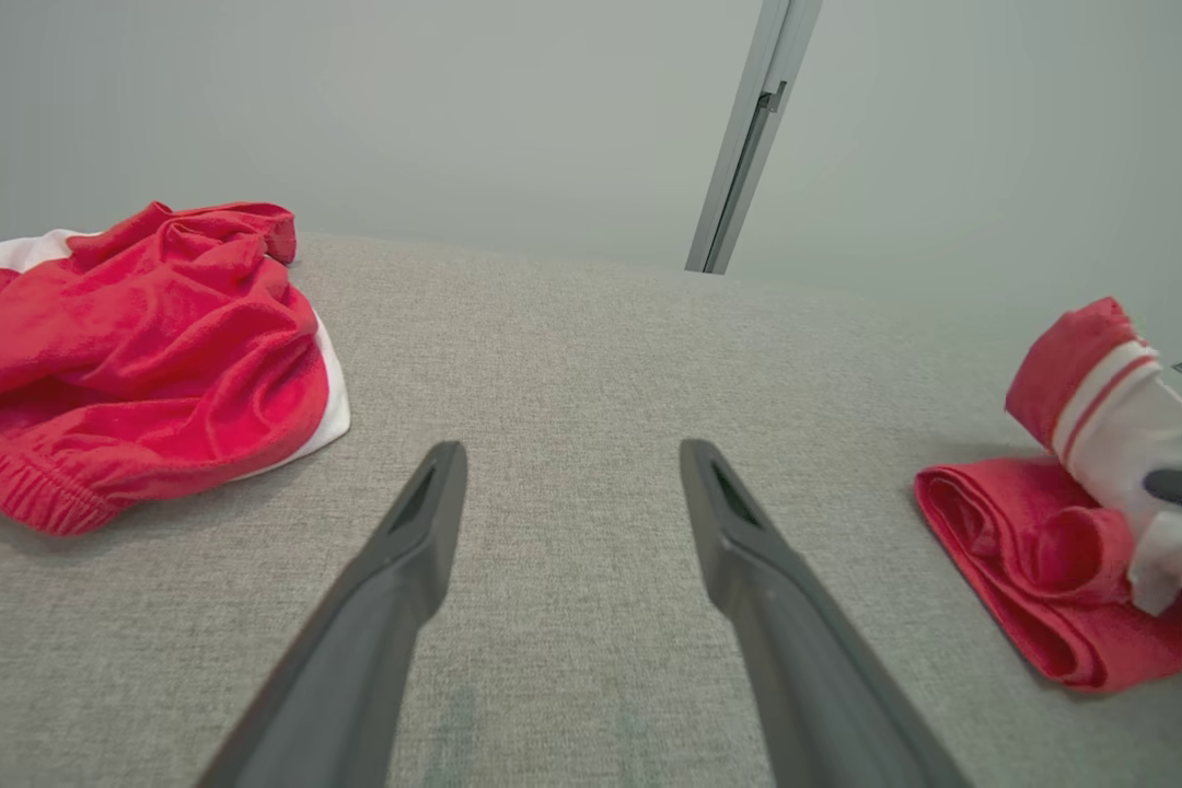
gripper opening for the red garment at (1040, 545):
0.059 m
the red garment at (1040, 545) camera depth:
0.201 m
